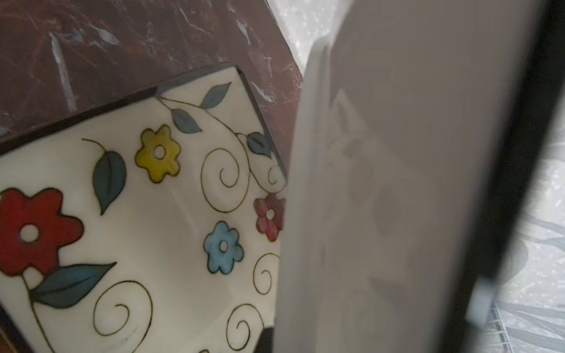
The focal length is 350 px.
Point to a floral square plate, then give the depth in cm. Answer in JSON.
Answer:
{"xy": [130, 246], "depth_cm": 21.8}

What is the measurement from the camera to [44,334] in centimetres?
17.5

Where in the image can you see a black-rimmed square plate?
[402, 158]

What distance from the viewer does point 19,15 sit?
0.634 ft

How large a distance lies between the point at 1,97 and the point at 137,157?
7.1 cm

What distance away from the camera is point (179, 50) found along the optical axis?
0.28 metres

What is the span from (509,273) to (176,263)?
493 millimetres

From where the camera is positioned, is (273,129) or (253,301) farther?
(273,129)

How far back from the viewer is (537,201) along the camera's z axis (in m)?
0.43

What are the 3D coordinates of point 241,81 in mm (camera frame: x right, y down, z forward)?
(-35, -77, 303)

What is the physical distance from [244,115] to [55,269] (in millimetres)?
170

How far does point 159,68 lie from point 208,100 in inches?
1.60

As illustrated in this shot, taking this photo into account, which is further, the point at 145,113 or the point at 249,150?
the point at 249,150

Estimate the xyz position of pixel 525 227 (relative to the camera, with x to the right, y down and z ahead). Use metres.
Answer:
(0.324, 0.062, 0.458)

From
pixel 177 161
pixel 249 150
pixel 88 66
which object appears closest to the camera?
pixel 88 66

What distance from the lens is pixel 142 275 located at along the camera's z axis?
0.726 ft

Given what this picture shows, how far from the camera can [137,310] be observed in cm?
21.6

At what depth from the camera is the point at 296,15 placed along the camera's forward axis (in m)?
0.42

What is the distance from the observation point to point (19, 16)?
19.3 cm
